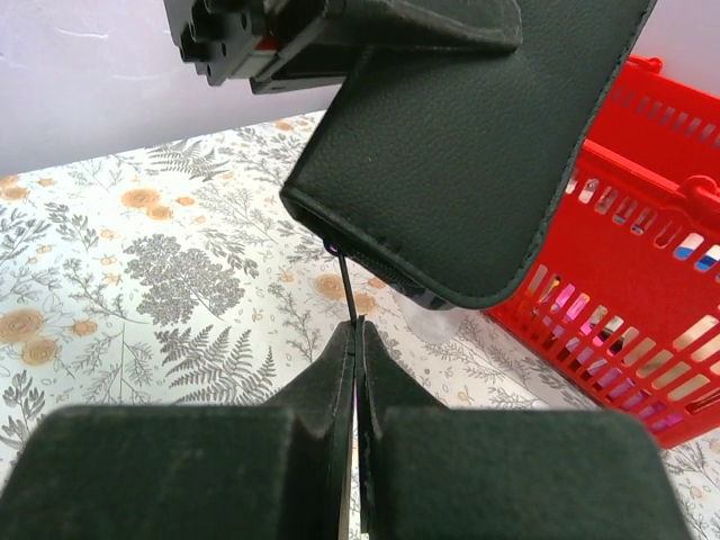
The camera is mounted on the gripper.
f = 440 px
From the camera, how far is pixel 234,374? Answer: 0.404m
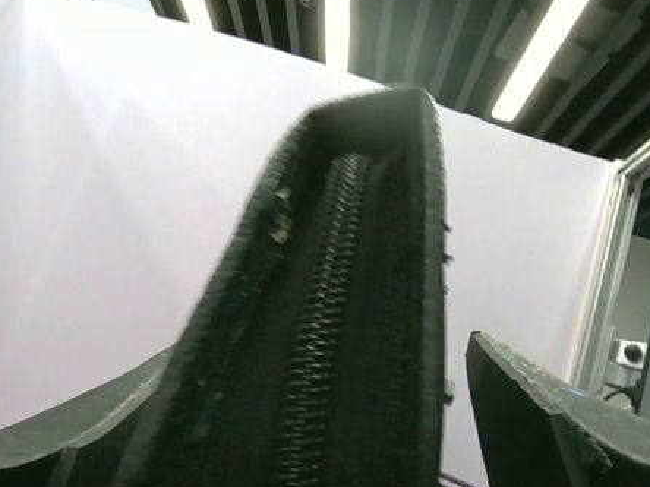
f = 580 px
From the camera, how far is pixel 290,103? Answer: 0.905m
